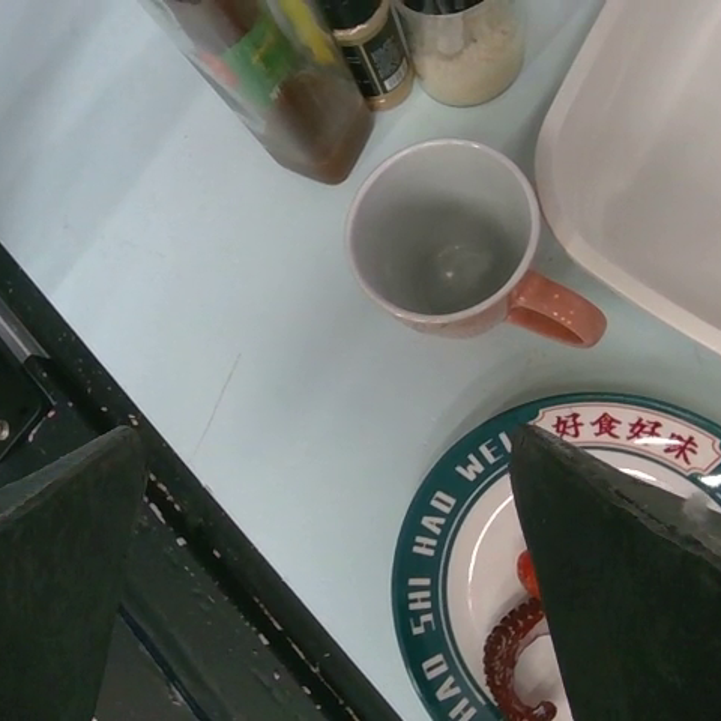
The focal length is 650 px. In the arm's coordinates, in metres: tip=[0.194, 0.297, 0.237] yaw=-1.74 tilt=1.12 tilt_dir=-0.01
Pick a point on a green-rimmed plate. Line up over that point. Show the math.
Green-rimmed plate: pixel (457, 589)
Spot straight below the gripper: (452, 472)
Offset right in the picture ≈ -0.002 m
Offset up in the picture ≈ -0.059 m
Picture right, in the arm's axes = (cos(yaw), sin(yaw)) = (cos(-1.74), sin(-1.74)) = (-0.168, -0.986)
Picture up, in the arm's axes = (-sin(yaw), cos(yaw)) = (0.986, -0.168)
Move = offset right × picture right + offset up × picture up = -0.002 × (-0.168, -0.986) + (-0.059) × (0.986, -0.168) = (-0.058, 0.012) m
New position = tip + move = (0.194, 0.297) + (-0.058, 0.012) = (0.136, 0.309) m
Length of the move = √((-0.058)² + 0.012²) = 0.059 m
Lined up before the move (within 0.02 m)? 0.059 ≥ 0.02, so no
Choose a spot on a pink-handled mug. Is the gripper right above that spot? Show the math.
Pink-handled mug: pixel (443, 211)
Spot straight below the gripper: (452, 472)
Offset right in the picture ≈ 0.007 m
Offset up in the picture ≈ 0.128 m
Picture right, in the arm's axes = (cos(yaw), sin(yaw)) = (cos(-1.74), sin(-1.74)) = (-0.168, -0.986)
Picture up, in the arm's axes = (-sin(yaw), cos(yaw)) = (0.986, -0.168)
Move = offset right × picture right + offset up × picture up = 0.007 × (-0.168, -0.986) + 0.128 × (0.986, -0.168) = (0.125, -0.028) m
New position = tip + move = (0.194, 0.297) + (0.125, -0.028) = (0.319, 0.269) m
Length of the move = √(0.125² + (-0.028)²) = 0.128 m
Lined up (within 0.02 m)? 0.128 ≥ 0.02, so no
